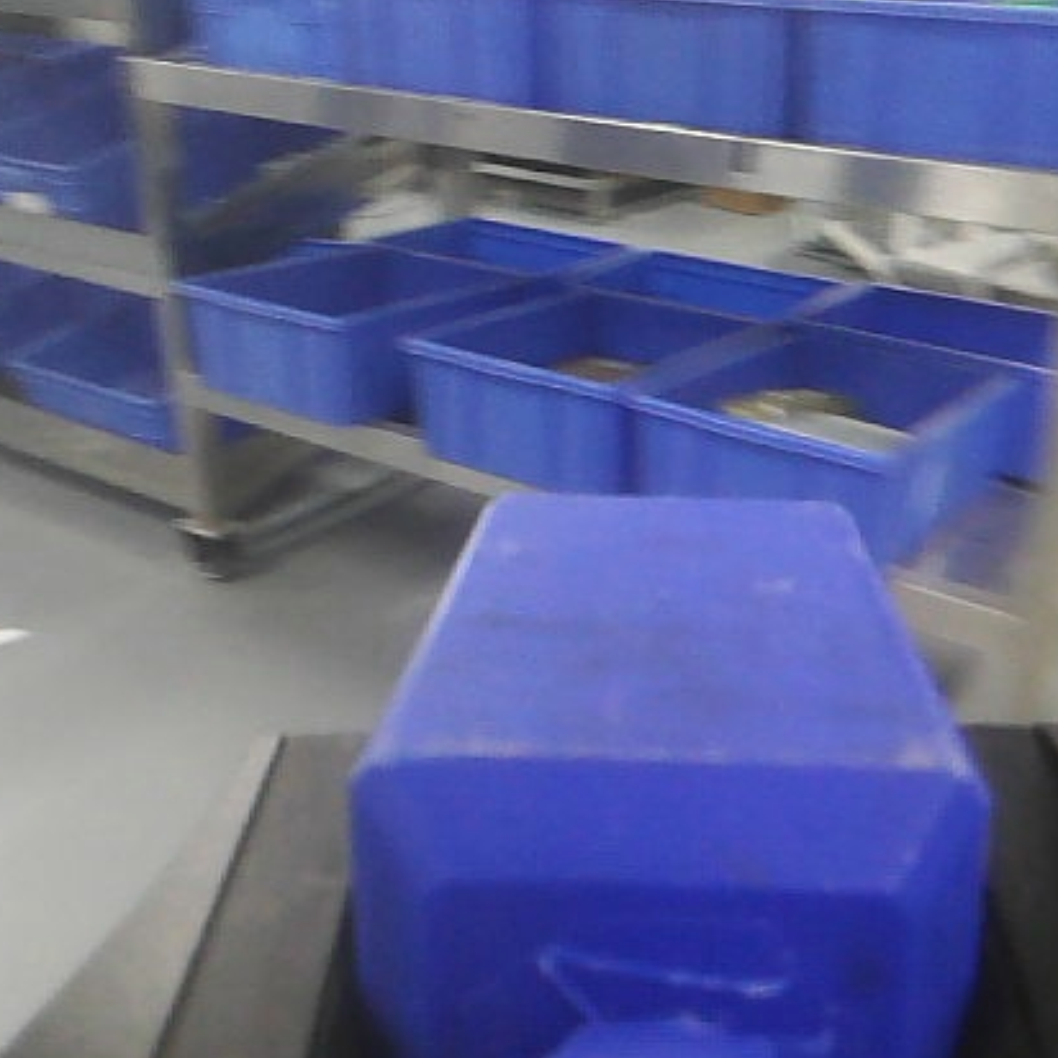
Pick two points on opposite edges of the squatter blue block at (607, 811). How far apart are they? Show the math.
Real size ≈ 4.0 cm
Edges: (355, 811), (987, 811)
Size in the image = 987 - 355 = 632 px
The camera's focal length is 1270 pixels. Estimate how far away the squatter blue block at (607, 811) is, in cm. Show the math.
Distance = focal length * real size / size in the image = 1270 * 4.0 / 632 = 8.0 cm
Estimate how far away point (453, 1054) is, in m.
0.081
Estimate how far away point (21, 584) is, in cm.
221.8
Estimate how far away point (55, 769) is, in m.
1.801
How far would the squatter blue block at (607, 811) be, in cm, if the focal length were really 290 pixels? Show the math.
Distance = focal length * real size / size in the image = 290 * 4.0 / 632 = 1.8 cm
